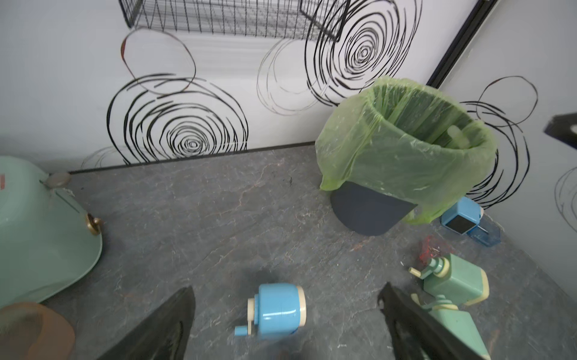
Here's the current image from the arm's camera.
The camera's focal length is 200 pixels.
The round blue sharpener at (276, 308) sits on which side of the fingers, left or right? Left.
Along the approach direction, how far is the round blue sharpener at (276, 308) past the fingertips? 0.106 metres.
What's the vertical misalignment between the gripper heading and the round blue sharpener at (276, 308), seen in the wrist cam? Down 0.174 metres.
